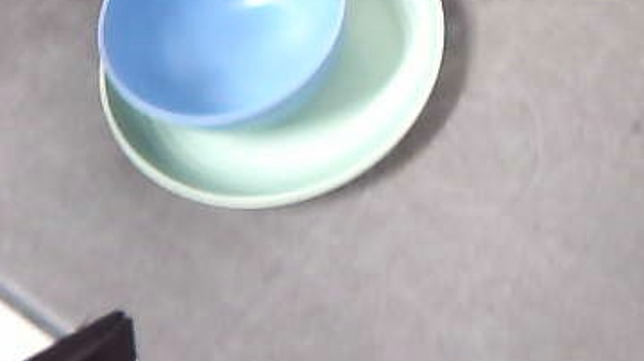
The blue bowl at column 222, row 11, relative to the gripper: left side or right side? Left, I think.
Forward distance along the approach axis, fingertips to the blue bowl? It's 14.9 inches.
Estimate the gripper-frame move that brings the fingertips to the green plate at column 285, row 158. The gripper should go 3.2 inches left, 3.9 inches down and 12.2 inches forward.
